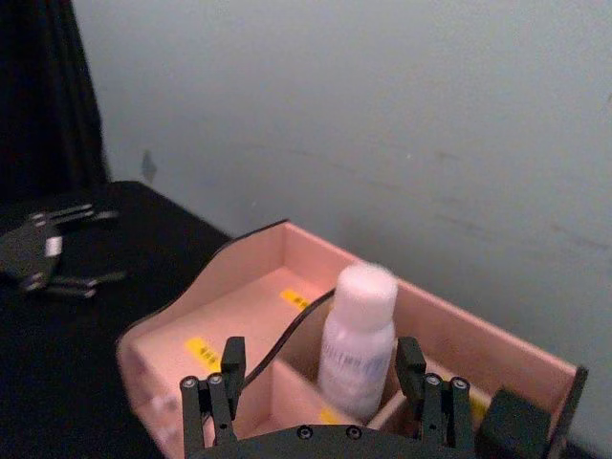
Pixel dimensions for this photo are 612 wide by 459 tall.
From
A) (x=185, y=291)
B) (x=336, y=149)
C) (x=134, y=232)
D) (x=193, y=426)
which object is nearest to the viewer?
(x=193, y=426)

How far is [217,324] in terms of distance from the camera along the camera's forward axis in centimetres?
33.2

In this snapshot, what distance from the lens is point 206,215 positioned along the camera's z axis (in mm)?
691

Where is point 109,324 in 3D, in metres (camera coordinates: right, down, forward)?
(-0.229, 0.112, 0.442)

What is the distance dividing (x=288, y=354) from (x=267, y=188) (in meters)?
0.306

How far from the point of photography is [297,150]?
0.480m

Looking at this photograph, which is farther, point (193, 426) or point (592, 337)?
point (592, 337)

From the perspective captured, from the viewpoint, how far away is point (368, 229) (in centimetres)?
44.0

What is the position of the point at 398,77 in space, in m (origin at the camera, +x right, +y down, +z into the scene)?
(0.090, -0.145, 0.357)

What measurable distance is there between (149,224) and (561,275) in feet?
1.997

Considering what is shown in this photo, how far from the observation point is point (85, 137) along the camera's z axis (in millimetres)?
871

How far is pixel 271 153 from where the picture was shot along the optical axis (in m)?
0.516

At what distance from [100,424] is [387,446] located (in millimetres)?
329

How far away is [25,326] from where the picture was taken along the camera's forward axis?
1.406ft

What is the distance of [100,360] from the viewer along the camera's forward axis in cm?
39.5

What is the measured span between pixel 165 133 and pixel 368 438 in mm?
696

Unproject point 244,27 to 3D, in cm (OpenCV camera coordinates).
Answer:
(-7.5, -25.7, 47.4)

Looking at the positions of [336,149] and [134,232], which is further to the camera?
[134,232]

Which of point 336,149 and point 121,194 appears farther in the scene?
point 121,194

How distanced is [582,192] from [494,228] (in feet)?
0.238

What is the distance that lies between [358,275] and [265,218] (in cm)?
36.8

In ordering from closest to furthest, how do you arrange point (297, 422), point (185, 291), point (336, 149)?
point (297, 422), point (185, 291), point (336, 149)

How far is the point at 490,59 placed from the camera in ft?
0.982
